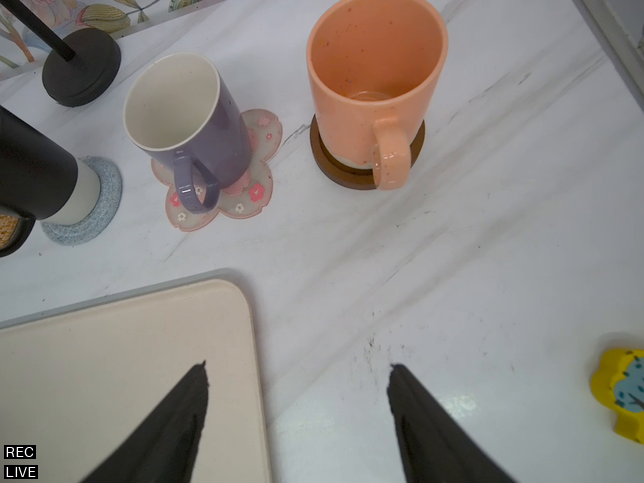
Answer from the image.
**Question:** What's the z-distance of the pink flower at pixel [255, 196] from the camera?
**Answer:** Approx. 270 millimeters

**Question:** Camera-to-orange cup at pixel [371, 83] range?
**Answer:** Approx. 251 millimeters

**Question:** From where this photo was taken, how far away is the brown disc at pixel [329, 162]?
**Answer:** Approx. 260 millimeters

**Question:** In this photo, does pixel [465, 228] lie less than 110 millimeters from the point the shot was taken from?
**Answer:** No

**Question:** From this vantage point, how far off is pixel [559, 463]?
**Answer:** Approx. 207 millimeters

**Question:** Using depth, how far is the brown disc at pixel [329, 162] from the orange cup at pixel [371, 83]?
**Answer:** Approx. 77 millimeters

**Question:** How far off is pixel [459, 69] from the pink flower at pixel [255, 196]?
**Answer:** Approx. 238 millimeters

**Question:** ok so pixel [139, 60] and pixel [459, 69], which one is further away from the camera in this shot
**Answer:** Pixel [139, 60]

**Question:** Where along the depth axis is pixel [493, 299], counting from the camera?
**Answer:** Approx. 232 millimeters

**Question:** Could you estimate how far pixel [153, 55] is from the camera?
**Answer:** Approx. 332 millimeters

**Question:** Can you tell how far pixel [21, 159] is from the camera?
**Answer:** Approx. 202 millimeters

